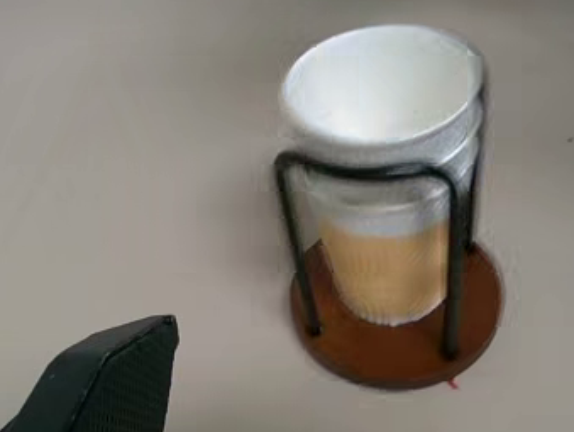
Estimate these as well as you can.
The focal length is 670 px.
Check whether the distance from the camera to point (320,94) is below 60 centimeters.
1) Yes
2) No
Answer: 1
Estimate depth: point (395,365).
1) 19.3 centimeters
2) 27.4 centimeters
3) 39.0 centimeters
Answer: 2
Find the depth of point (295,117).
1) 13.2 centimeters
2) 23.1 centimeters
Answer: 2
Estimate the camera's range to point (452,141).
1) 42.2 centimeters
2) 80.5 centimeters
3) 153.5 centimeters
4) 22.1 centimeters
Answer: 4
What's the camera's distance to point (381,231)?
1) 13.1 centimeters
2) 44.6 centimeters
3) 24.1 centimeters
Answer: 3
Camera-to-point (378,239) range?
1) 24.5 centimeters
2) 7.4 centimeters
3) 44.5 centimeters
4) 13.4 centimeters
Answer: 1
